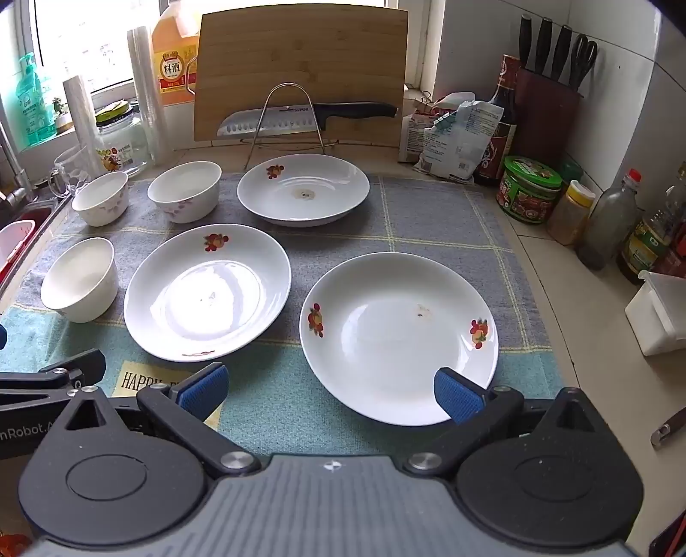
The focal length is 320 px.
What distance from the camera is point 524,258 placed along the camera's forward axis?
1.270ft

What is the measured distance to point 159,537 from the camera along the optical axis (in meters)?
0.03

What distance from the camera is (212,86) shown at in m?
0.43

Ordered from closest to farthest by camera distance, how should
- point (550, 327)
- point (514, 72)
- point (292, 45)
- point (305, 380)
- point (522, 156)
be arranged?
point (305, 380), point (550, 327), point (514, 72), point (292, 45), point (522, 156)

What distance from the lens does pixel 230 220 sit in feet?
1.35

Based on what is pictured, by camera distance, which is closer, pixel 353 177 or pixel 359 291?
pixel 359 291

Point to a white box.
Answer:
(658,315)

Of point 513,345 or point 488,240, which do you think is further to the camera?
point 488,240

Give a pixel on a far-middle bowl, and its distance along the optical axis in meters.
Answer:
[185,190], 0.428 meters

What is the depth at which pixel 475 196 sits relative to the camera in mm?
472

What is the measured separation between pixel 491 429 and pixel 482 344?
23.0 centimetres

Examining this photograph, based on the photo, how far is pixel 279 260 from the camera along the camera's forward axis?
0.33 metres

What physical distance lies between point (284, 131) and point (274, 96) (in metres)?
0.06

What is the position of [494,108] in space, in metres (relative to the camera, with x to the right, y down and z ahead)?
(0.254, -0.291, 0.391)

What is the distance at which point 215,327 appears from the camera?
29.8cm

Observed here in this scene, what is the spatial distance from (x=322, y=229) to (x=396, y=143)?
0.22 m

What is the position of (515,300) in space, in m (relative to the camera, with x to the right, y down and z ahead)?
(0.217, 0.008, 0.333)

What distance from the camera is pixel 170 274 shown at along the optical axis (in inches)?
13.13

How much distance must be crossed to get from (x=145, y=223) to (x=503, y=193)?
558 millimetres
